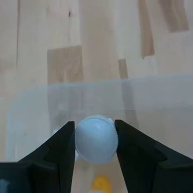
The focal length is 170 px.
So how far away from us is the white-capped medicine bottle at (x=96, y=140) in this picture?
[a] 150 mm
[b] 231 mm
[c] 97 mm
Answer: c
Depth estimate for the spot at (x=110, y=58), please.
[a] 65 mm
[b] 219 mm
[c] 120 mm
Answer: b
Quick one: depth of the spot at (x=185, y=118)?
[a] 198 mm
[b] 281 mm
Answer: a
Guess how far the spot at (x=54, y=94) is from the lens.
[a] 149 mm
[b] 305 mm
[c] 213 mm
Answer: c
What's the z-distance of the spot at (x=173, y=128) from the camera?
[a] 294 mm
[b] 131 mm
[c] 87 mm
[d] 196 mm
Answer: d
